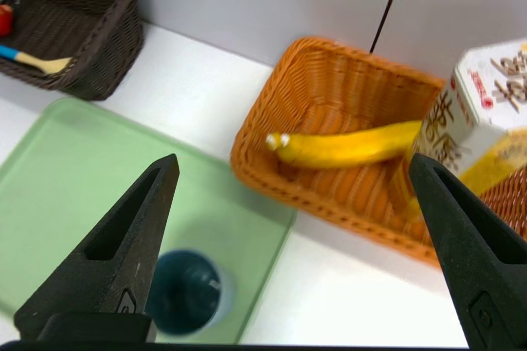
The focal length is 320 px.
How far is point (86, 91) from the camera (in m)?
0.415
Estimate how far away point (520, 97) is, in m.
0.172
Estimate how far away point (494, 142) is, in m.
0.180
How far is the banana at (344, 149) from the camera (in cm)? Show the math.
Physical span ≈ 3.8 cm
Opposite edges: (343, 134), (346, 166)
Apparent span = sqrt((346 - 343)^2 + (166 - 134)^2) = 32 px
Distance from the camera = focal length * physical span / apparent span = 320 * 3.8 / 32 = 38.0 cm
